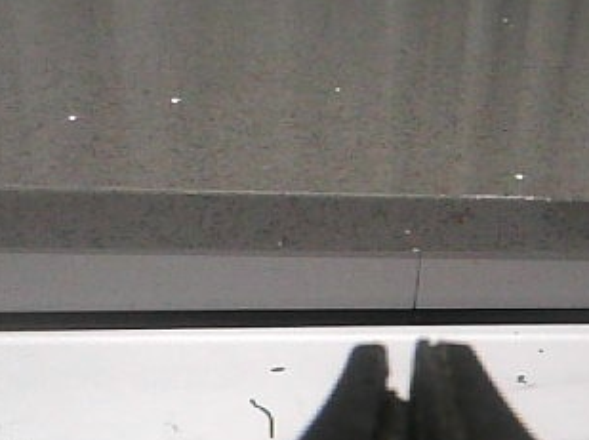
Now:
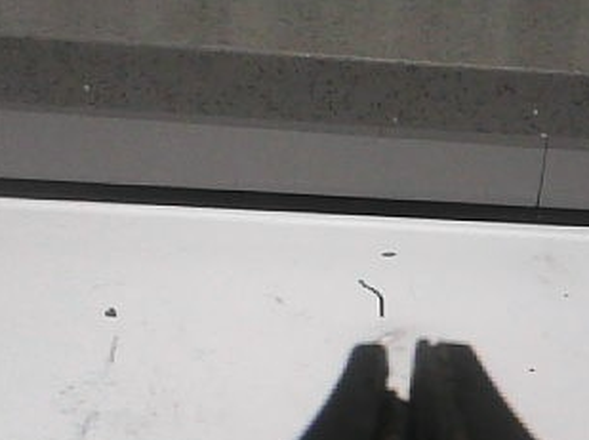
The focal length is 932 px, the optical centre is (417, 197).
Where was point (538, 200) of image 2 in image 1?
[414, 303]
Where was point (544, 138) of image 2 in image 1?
[416, 251]
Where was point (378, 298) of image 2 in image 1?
[268, 418]
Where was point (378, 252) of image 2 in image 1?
[267, 368]
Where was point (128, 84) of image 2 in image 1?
[25, 225]
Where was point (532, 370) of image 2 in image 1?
out of view
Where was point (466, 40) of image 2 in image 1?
[342, 164]
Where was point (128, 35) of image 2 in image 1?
[23, 179]
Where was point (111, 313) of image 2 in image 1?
out of view
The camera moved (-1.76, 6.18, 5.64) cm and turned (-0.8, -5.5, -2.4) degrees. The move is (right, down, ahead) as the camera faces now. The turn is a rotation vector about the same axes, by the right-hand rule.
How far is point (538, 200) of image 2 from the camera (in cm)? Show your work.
Same point in image 1: (414, 303)
Lens distortion: small
With the camera's turn undone = (414, 303) rotated by (0.8, 5.5, 2.4) degrees = (499, 292)
Disparity in y = 292 − 200 = 92 px
Pixels from centre = 292 − 197 = 95 px
Depth = (focal length × move down − pixels from centre × move ahead) ÷ disparity = (932 × 6.18 − 95 × 5.64) ÷ 92 = (5759.76 − 535.8) ÷ 92 = 5223.96 ÷ 92 = 56.8 cm
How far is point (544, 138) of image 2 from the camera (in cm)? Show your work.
Same point in image 1: (416, 251)
Lens distortion: small
With the camera's turn undone = (416, 251) rotated by (0.8, 5.5, 2.4) degrees = (504, 240)
Disparity in y = 240 − 138 = 102 px
Pixels from centre = 240 − 197 = 43 px
Depth = (focal length × move down − pixels from centre × move ahead) ÷ disparity = (932 × 6.18 − 43 × 5.64) ÷ 102 = (5759.76 − 242.52) ÷ 102 = 5517.24 ÷ 102 = 54.1 cm
